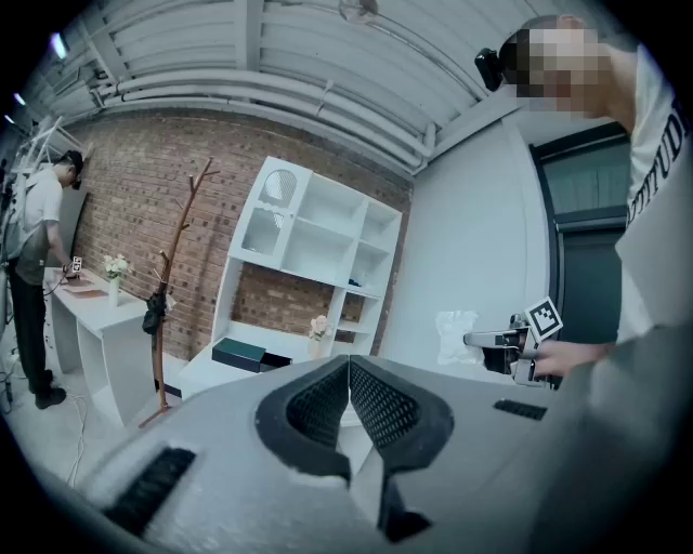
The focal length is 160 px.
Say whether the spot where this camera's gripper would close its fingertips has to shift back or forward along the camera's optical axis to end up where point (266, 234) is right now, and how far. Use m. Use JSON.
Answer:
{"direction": "forward", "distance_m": 0.729}

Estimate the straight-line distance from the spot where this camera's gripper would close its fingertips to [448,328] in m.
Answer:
0.291

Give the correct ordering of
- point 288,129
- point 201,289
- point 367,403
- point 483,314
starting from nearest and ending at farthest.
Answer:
point 367,403 < point 483,314 < point 201,289 < point 288,129

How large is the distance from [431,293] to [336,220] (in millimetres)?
918

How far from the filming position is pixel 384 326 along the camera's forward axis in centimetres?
150.2

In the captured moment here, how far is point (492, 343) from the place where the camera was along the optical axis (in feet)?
0.772

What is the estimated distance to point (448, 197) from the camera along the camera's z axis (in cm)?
117.3

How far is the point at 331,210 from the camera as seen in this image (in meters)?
1.213

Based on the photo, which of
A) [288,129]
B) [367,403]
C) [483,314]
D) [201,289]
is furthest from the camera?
[288,129]

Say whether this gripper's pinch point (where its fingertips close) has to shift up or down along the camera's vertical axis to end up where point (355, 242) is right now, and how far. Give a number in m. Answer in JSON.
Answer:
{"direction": "up", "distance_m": 0.272}

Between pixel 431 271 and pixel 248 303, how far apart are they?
55.23 inches

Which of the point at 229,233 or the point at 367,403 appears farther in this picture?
the point at 229,233

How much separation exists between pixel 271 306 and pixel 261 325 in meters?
0.161

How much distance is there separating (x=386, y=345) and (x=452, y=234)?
1104 mm

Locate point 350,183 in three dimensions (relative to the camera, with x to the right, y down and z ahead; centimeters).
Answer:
(3.2, -84.2, 135.5)

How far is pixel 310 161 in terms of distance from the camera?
4.013 ft

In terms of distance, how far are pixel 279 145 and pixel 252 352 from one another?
1.567 metres

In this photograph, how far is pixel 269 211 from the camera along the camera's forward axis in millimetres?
837

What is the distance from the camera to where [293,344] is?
1.109 m

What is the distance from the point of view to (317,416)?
71 millimetres

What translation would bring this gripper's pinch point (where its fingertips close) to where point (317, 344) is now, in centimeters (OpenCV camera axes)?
(-19.4, 38.6, 89.4)

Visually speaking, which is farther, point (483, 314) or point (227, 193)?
point (227, 193)

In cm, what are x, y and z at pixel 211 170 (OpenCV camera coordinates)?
(-106.7, -84.4, 93.7)

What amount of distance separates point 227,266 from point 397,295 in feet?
4.393

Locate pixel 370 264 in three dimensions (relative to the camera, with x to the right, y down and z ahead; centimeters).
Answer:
(19.6, -10.0, 132.0)

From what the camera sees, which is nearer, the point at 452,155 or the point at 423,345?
the point at 423,345

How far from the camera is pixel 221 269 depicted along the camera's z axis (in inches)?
39.79
